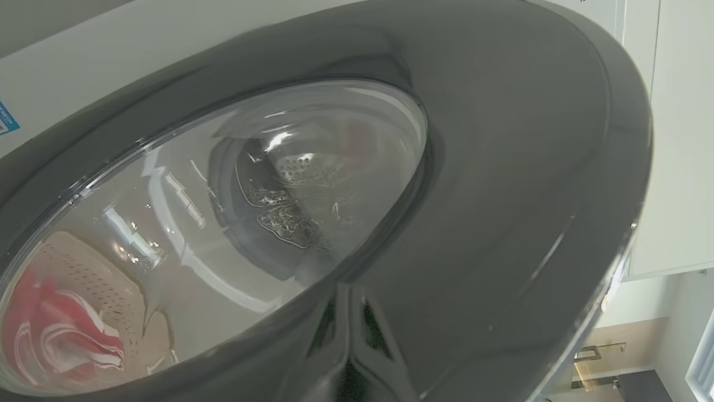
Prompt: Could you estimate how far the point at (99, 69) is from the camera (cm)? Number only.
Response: 41.3

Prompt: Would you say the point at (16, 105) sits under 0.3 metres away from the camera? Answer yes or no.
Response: No.

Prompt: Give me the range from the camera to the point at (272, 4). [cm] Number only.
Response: 41.1

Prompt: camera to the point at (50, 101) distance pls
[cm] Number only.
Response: 42.1

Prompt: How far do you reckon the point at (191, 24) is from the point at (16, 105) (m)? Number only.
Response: 0.201

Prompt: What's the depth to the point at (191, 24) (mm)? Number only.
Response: 410

